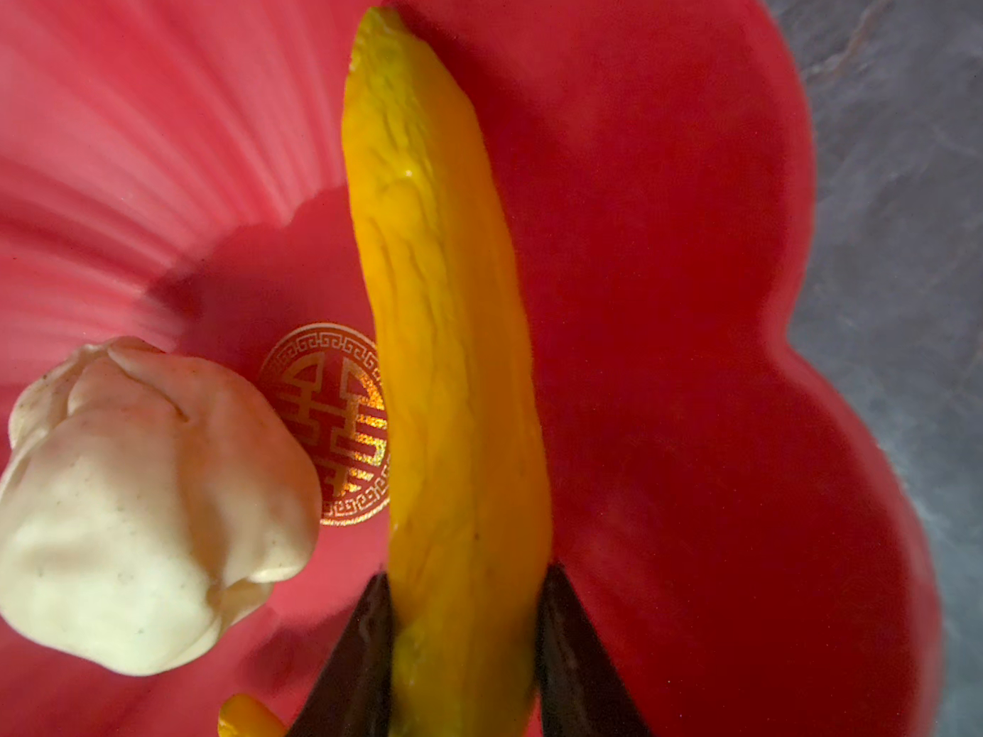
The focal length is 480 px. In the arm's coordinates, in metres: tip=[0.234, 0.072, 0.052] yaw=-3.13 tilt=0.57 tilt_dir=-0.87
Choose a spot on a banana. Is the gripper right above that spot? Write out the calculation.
Banana: at (442, 299)
Where the gripper would land: (452, 602)
Gap right in the picture: about 0.004 m
Gap up in the picture: about 0.055 m
Picture right, in the arm's axes = (cos(yaw), sin(yaw)) = (cos(-3.13), sin(-3.13)) = (-1.000, -0.012)
Picture up, in the arm's axes = (-sin(yaw), cos(yaw)) = (0.012, -1.000)
Move = gap right * picture right + gap up * picture up = 0.004 * (-1.000, -0.012) + 0.055 * (0.012, -1.000) = (-0.003, -0.055) m
Target = tip + move = (0.234, 0.072) + (-0.003, -0.055) = (0.231, 0.017) m
Distance to move = sqrt((-0.003)^2 + (-0.055)^2) = 0.055 m
Lined up (within 0.02 m)? 0.055 >= 0.02, so no
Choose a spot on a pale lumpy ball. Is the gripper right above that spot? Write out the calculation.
Pale lumpy ball: at (145, 505)
Where the gripper would land: (452, 602)
Gap right in the picture: about -0.061 m
Gap up in the picture: about 0.016 m
Picture right, in the arm's axes = (cos(yaw), sin(yaw)) = (cos(-3.13), sin(-3.13)) = (-1.000, -0.012)
Picture up, in the arm's axes = (-sin(yaw), cos(yaw)) = (0.012, -1.000)
Move = gap right * picture right + gap up * picture up = -0.061 * (-1.000, -0.012) + 0.016 * (0.012, -1.000) = (0.061, -0.015) m
Target = tip + move = (0.234, 0.072) + (0.061, -0.015) = (0.295, 0.057) m
Distance to move = sqrt(0.061^2 + (-0.015)^2) = 0.063 m
Lined up (within 0.02 m)? 0.063 >= 0.02, so no
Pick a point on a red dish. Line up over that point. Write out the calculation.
Red dish: at (94, 135)
Where the gripper would land: (452, 602)
Gap right in the picture: about -0.115 m
Gap up in the picture: about 0.101 m
Picture right, in the arm's axes = (cos(yaw), sin(yaw)) = (cos(-3.13), sin(-3.13)) = (-1.000, -0.012)
Picture up, in the arm's axes = (-sin(yaw), cos(yaw)) = (0.012, -1.000)
Move = gap right * picture right + gap up * picture up = -0.115 * (-1.000, -0.012) + 0.101 * (0.012, -1.000) = (0.116, -0.100) m
Target = tip + move = (0.234, 0.072) + (0.116, -0.100) = (0.350, -0.028) m
Distance to move = sqrt(0.116^2 + (-0.100)^2) = 0.153 m
Lined up to begin with (within 0.02 m)? 0.153 >= 0.02, so no
